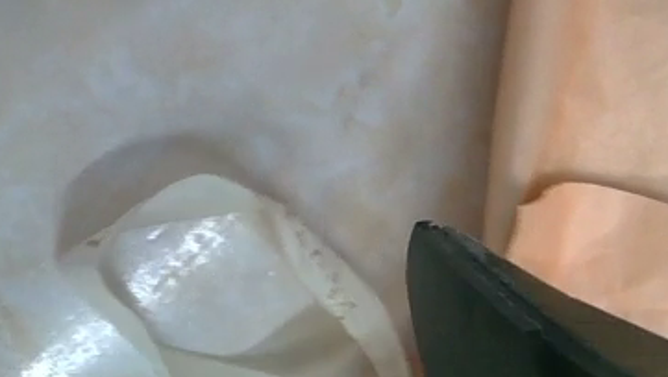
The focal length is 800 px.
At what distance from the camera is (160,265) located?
0.242 m

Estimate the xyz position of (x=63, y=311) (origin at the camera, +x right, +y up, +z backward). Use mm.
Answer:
(-82, -37, -233)

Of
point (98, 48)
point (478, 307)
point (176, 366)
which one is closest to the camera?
point (478, 307)

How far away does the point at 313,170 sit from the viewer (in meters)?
0.255

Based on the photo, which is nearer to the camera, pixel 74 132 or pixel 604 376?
pixel 604 376

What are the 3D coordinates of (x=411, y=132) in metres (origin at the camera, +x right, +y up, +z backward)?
(0.024, 0.019, -0.266)

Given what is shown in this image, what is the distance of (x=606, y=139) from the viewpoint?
0.256 meters

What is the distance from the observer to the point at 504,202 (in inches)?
9.97

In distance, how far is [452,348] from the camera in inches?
5.04

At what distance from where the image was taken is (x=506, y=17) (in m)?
0.269

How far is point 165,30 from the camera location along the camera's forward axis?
0.221 metres

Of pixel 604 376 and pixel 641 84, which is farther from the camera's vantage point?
pixel 641 84

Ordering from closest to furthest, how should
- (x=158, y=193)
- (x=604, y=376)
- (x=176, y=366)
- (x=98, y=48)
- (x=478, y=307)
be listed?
(x=604, y=376) → (x=478, y=307) → (x=98, y=48) → (x=158, y=193) → (x=176, y=366)

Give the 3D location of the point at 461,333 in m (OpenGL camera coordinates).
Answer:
(0.018, -0.021, -0.124)

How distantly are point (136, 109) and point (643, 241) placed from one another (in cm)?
16.0

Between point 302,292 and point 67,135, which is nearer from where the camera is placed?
point 67,135

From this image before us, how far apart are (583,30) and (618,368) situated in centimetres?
17.1

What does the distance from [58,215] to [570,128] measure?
15.4 centimetres

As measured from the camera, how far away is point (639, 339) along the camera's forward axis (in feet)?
0.332

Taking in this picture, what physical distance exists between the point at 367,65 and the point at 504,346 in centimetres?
15.6

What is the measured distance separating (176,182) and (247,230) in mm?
29

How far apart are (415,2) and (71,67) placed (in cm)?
10.8

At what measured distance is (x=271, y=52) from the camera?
23.7cm
